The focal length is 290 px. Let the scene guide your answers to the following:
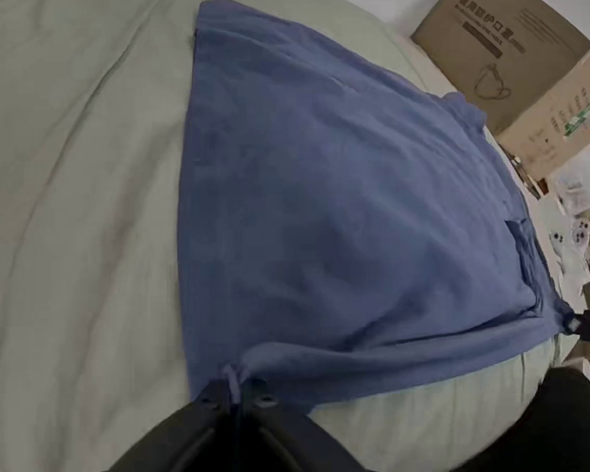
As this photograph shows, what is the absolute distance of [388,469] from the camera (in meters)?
0.130

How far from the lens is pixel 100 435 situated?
0.080 meters

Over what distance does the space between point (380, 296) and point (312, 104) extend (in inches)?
6.68

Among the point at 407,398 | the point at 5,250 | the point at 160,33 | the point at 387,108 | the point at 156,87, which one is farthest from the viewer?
the point at 387,108

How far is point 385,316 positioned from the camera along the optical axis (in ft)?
0.556

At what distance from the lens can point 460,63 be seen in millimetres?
847

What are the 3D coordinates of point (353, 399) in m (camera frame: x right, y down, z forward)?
(0.035, 0.086, 0.142)

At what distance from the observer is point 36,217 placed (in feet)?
0.347

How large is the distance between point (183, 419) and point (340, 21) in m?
0.728

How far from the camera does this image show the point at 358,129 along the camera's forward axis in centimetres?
25.2

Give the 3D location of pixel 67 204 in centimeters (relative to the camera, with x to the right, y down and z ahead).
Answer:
(-11.3, -1.9, 11.7)

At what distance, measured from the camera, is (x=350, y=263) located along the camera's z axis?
0.575 ft

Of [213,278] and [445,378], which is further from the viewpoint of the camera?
[445,378]

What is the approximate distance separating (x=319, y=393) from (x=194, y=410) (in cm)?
7.5

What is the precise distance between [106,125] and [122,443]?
0.177 metres

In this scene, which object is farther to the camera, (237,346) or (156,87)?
(156,87)

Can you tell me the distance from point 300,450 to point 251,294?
8.7 cm

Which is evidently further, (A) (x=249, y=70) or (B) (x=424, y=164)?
(B) (x=424, y=164)

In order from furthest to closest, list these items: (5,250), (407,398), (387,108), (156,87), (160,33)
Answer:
(387,108), (160,33), (156,87), (407,398), (5,250)

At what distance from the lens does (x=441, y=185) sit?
0.278 m

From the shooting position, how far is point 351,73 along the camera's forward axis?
32.3cm

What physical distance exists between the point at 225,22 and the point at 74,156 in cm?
25.4

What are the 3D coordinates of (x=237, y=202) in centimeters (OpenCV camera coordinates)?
(-3.2, -2.0, 16.6)
